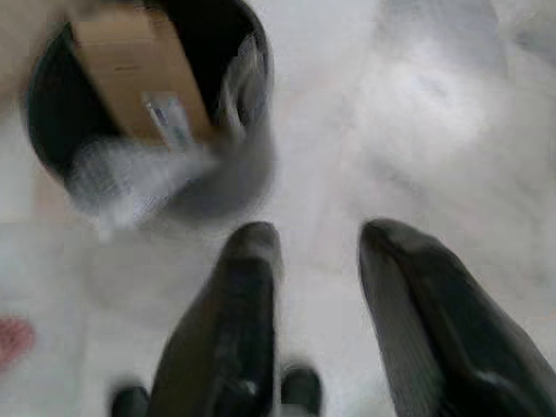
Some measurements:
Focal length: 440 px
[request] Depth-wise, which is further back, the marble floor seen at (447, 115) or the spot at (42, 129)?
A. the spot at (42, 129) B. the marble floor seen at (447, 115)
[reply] B.
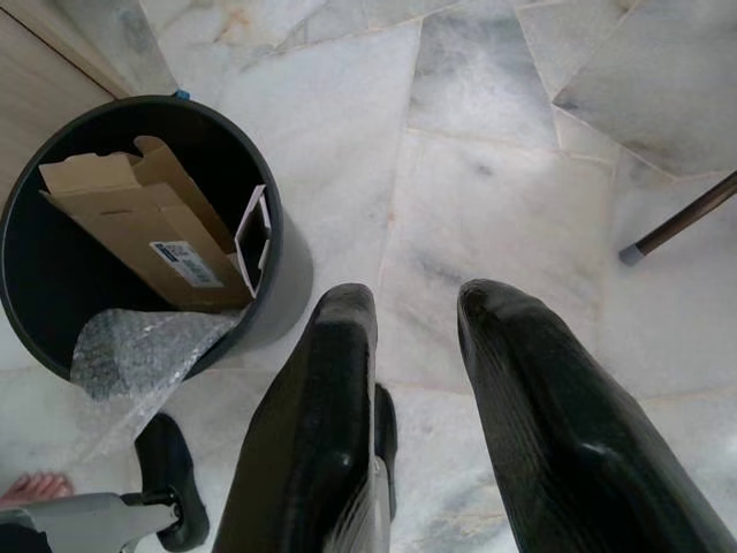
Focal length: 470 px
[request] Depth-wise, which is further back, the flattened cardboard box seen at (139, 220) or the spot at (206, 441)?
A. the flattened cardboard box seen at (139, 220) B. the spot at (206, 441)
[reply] B.
